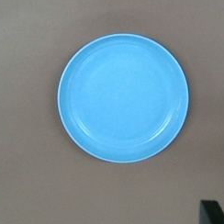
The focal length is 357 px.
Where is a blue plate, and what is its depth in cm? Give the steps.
Position in the image: (123, 97)
Edge pixels: (57, 98), (188, 98)
Size in the image = 188 - 57 = 131 px
Actual size ~ 20.1 cm
Distance from the camera = focal length * actual size / size in the image = 357 * 20.1 / 131 = 54.8 cm
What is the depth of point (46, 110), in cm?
56.6
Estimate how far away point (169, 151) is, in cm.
57.1
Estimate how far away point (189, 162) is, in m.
0.572
